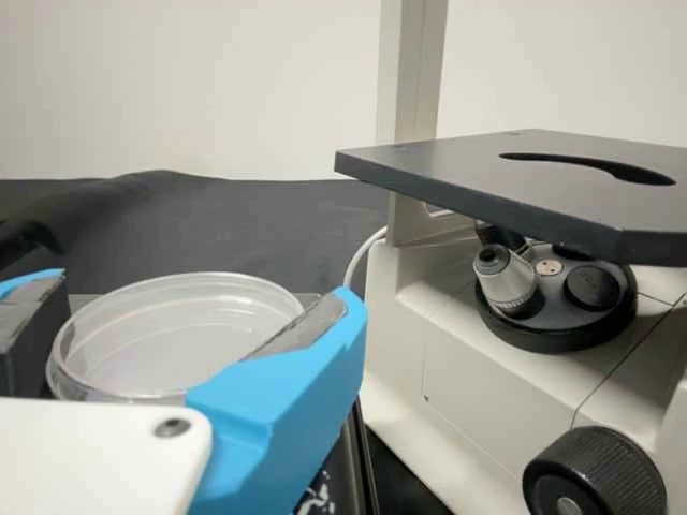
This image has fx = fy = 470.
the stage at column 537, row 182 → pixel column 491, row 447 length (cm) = 14.6
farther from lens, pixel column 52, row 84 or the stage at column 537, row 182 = pixel column 52, row 84
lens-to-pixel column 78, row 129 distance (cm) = 108.8
